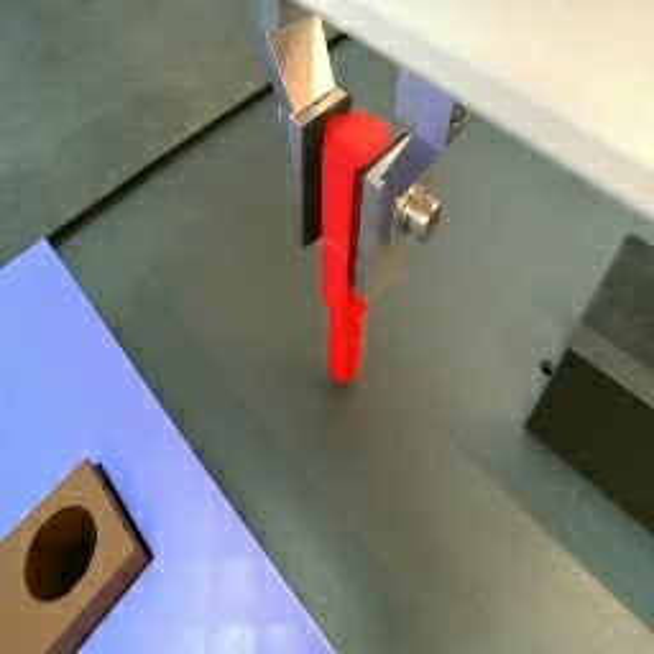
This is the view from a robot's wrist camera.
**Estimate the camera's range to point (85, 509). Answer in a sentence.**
The depth of point (85, 509) is 0.116 metres.

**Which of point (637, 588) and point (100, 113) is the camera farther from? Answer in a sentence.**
Between point (637, 588) and point (100, 113), the more distant from the lens is point (100, 113).

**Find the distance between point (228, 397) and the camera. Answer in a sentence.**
Point (228, 397) is at a depth of 0.204 metres.

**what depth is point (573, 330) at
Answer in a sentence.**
Relative to the camera, point (573, 330) sits at a depth of 0.214 metres.

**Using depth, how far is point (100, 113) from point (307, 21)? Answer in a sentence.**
Taking depth into account, point (100, 113) and point (307, 21) are 0.214 metres apart.

